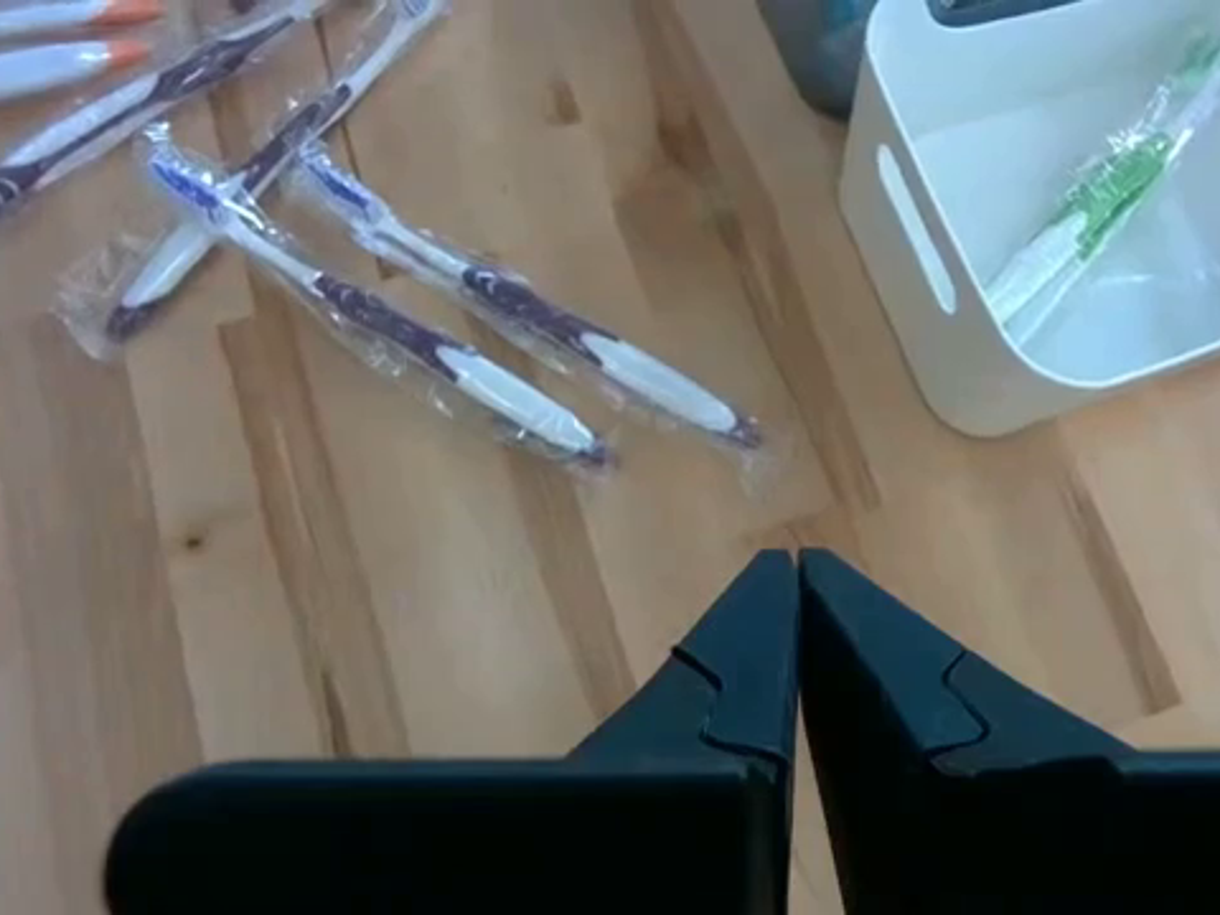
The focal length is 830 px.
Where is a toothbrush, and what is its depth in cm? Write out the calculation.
Pixel: (479, 283)
Opposite edges: (303, 171), (732, 443)
Size in pixels = √((732 − 303)² + (443 − 171)²) = 508 px
Actual size ≈ 18.3 cm
Distance = focal length × actual size ÷ size in pixels = 830 × 18.3 ÷ 508 = 29.9 cm
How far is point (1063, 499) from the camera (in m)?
0.302
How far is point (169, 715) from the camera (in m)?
0.256
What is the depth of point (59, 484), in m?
0.269
